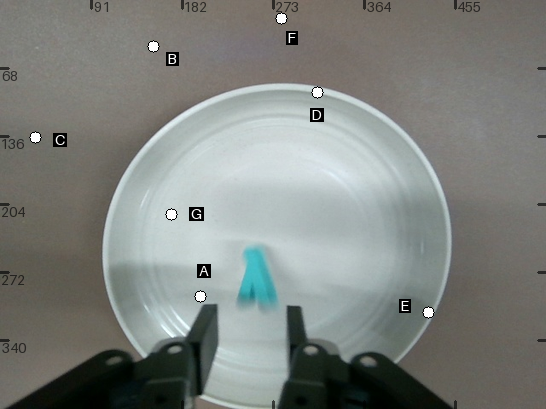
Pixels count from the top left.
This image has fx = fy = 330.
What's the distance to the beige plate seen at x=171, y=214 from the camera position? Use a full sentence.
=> The beige plate seen at x=171, y=214 lies at roughly 7.6 inches from the camera.
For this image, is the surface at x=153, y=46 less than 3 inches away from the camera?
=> nope
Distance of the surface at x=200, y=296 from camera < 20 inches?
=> yep
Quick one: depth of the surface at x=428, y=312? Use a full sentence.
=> The surface at x=428, y=312 sits 7.9 inches from the camera.
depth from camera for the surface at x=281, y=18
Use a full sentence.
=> The surface at x=281, y=18 has a depth from the camera of 7.1 inches.
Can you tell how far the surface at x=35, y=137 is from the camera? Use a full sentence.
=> The distance from the camera to the surface at x=35, y=137 is 7.3 inches.
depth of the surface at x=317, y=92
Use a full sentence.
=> The camera sees the surface at x=317, y=92 at a depth of 6.6 inches.
